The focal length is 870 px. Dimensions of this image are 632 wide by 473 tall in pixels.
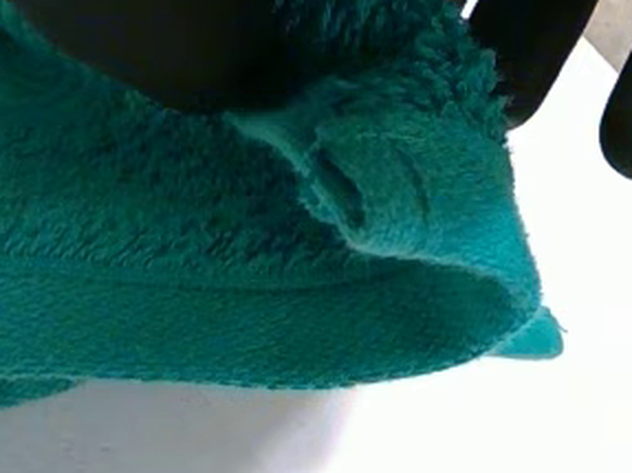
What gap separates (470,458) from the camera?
22.5 cm

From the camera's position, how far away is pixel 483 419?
23.9cm

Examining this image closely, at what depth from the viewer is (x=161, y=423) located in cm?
17.2

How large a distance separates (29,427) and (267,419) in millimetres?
52

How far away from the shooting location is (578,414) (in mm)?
271

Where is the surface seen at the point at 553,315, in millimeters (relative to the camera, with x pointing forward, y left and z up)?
(298, -82, -27)

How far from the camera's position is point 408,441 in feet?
0.70

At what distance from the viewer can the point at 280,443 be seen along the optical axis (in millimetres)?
188

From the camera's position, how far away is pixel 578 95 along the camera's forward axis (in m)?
0.52

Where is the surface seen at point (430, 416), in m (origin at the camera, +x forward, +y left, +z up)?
(0.225, -0.030, -0.046)

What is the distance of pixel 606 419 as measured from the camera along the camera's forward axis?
0.28 metres

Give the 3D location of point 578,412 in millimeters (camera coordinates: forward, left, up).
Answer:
(272, -82, -55)

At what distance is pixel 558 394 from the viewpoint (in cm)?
27.1
